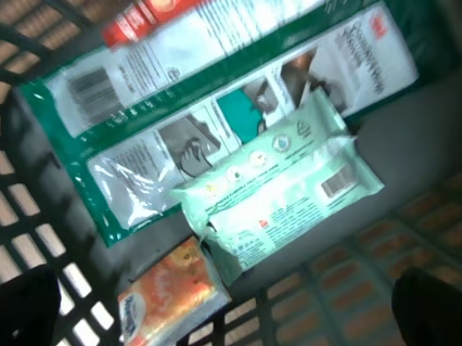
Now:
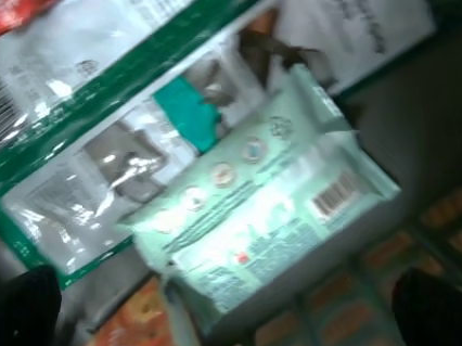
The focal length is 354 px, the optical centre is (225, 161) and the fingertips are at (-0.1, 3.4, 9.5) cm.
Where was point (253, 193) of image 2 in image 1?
[278, 174]
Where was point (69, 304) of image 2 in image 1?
[119, 255]
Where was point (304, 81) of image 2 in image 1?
[321, 101]
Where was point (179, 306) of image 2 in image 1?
[210, 259]
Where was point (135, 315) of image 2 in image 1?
[177, 261]
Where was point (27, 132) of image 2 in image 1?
[121, 114]
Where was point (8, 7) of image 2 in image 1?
[127, 26]
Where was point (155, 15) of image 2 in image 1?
[228, 46]
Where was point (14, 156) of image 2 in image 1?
[106, 130]
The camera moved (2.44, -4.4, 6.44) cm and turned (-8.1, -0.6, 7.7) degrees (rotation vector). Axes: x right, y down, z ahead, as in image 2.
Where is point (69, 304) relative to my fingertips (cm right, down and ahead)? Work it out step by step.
In image 1: (119, 255)
Lens distortion: small
With the camera's turn undone = (119, 255) rotated by (8.1, 0.6, -7.7) degrees = (136, 216)
Parallax in y = 216 - 304 = -88 px
Pixels from centre = 216 - 161 = 55 px
Depth = (focal length × move down - pixels from centre × move ahead) / parallax = (354 × (-4.4) - 55 × 6.44) / (-88) = (-1557.6 - 354.2) / (-88) = -1911.8 / (-88) = 21.7 cm
Right of the camera = (x - centre x) × depth / focal length = (69 - 225) × 21.7 / 354 = -9.6 cm
Down from the camera = (y - centre y) × depth / focal length = (304 - 161) × 21.7 / 354 = 8.8 cm
Offset = (right, down, depth) - fingertips = (-9.6, 8.8, 21.7) - (-0.1, 3.4, 9.5) = (-9.5, 5.4, 12.2) cm
Between the fingers? no
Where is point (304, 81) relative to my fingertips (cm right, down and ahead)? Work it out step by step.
In image 1: (321, 101)
Lens distortion: small
With the camera's turn undone = (321, 101) rotated by (8.1, 0.6, -7.7) degrees = (316, 34)
Parallax in y = 34 - 81 = -47 px
Pixels from centre = 34 - 161 = -127 px
Depth = (focal length × move down - pixels from centre × move ahead) / parallax = (354 × (-4.4) - (-127) × 6.44) / (-47) = (-1557.6 - (-817.88)) / (-47) = -739.72 / (-47) = 15.7 cm
Right of the camera = (x - centre x) × depth / focal length = (304 - 225) × 15.7 / 354 = 3.5 cm
Down from the camera = (y - centre y) × depth / focal length = (81 - 161) × 15.7 / 354 = -3.5 cm
Offset = (right, down, depth) - fingertips = (3.5, -3.5, 15.7) - (-0.1, 3.4, 9.5) = (3.6, -6.9, 6.2) cm
Between the fingers? no
